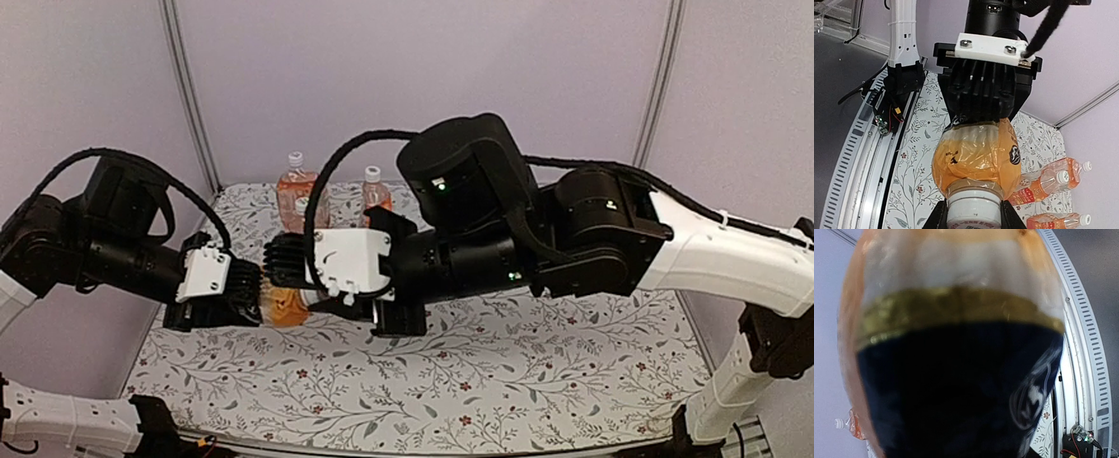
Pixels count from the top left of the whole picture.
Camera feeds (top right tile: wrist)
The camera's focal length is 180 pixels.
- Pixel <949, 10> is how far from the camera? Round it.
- 19 inches.
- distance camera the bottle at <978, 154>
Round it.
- 4 inches.
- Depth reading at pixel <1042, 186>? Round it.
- 15 inches.
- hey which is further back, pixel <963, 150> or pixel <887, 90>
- Pixel <887, 90>.
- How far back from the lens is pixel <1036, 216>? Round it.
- 19 inches.
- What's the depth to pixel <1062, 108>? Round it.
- 31 inches.
